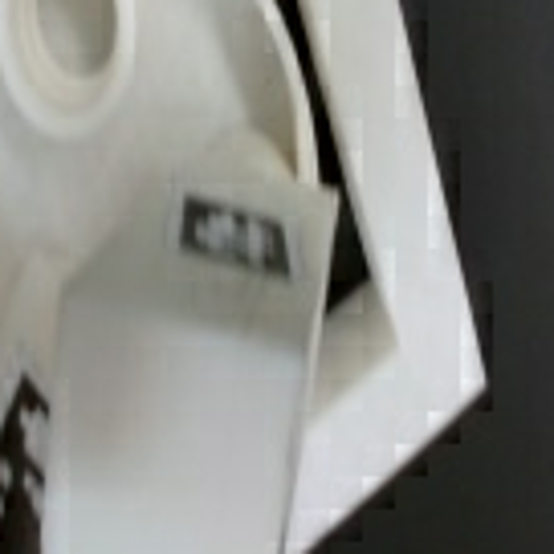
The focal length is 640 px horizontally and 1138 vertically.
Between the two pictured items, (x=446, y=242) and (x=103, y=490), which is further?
(x=446, y=242)

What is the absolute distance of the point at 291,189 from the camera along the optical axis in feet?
0.458

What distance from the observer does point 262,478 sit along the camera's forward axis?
0.298ft

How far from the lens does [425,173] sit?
0.165 metres

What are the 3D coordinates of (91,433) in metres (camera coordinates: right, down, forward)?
(-0.025, 0.012, 0.088)

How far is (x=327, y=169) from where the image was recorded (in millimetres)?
188

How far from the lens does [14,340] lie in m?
0.142

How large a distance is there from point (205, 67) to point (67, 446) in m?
0.099

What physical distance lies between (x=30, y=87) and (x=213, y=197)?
65 mm

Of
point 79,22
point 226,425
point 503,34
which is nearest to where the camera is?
point 226,425

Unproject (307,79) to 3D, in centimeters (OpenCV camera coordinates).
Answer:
(0.9, -3.1, 17.9)

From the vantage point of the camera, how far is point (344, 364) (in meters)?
0.181

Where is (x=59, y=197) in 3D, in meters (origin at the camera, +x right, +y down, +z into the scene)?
(-0.061, -0.013, 0.180)

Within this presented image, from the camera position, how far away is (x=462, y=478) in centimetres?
22.2

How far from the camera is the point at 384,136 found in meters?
0.162

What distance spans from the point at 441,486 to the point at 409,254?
0.071 meters

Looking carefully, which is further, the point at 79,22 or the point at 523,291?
the point at 523,291

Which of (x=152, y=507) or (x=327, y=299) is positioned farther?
(x=327, y=299)

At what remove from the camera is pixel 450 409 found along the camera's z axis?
180 millimetres

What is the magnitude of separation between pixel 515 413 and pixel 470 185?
0.050 m

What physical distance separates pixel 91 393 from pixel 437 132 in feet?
0.448

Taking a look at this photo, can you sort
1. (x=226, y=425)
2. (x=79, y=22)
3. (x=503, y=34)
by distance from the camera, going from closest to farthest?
1. (x=226, y=425)
2. (x=79, y=22)
3. (x=503, y=34)
